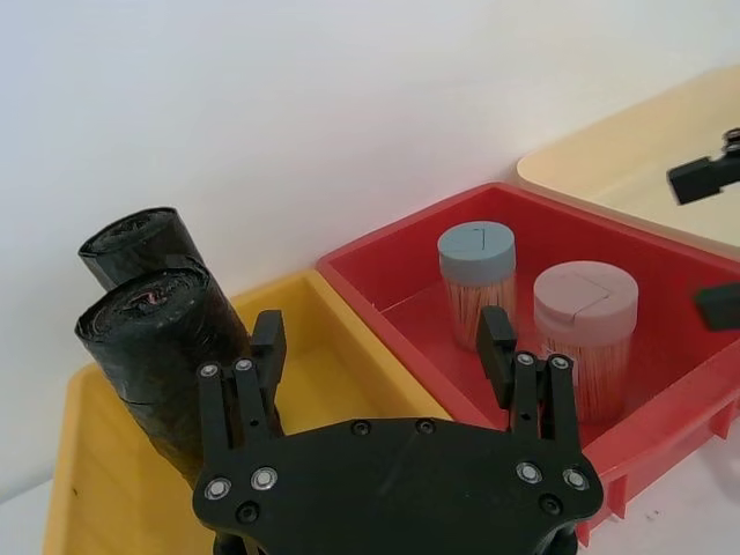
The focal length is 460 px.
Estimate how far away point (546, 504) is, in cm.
8.5
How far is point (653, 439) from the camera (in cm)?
16.9
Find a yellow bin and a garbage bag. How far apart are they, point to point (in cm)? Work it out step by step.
Yellow bin: at (313, 383), depth: about 34.2 cm
Garbage bag: at (163, 348), depth: about 14.5 cm
Gap across the image: about 6.1 cm
Depth gap = 34.2 - 14.5 = 19.7 cm
Distance = sqrt(gap across the image^2 + depth gap^2) = sqrt(6.1^2 + 19.7^2) = 20.6 cm
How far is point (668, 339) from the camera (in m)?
0.301
